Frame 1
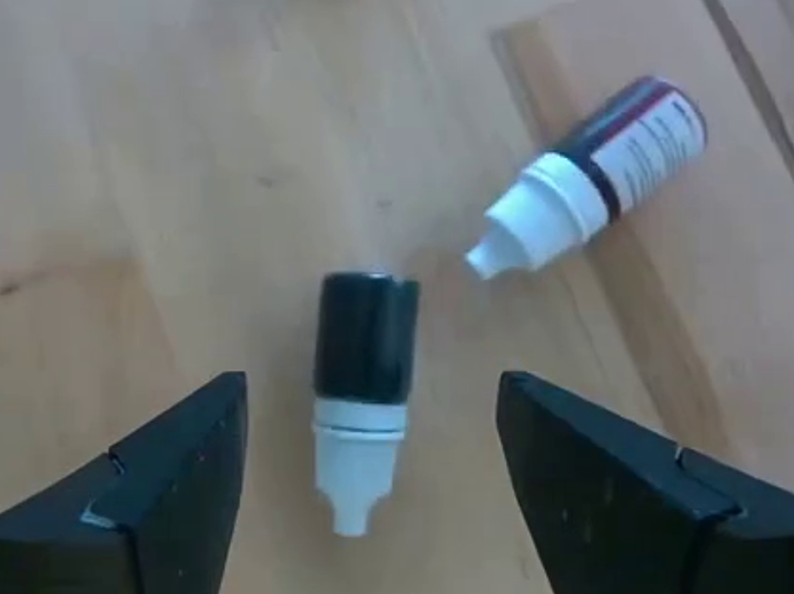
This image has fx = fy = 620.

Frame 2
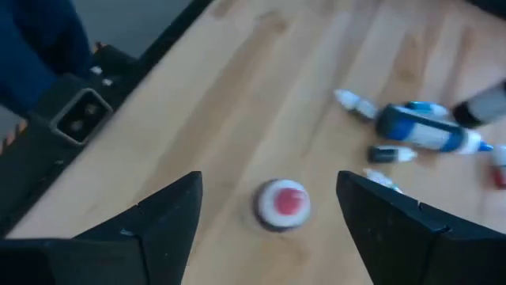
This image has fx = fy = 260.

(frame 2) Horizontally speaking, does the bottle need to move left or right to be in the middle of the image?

Left.

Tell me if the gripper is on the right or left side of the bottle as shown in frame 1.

Left.

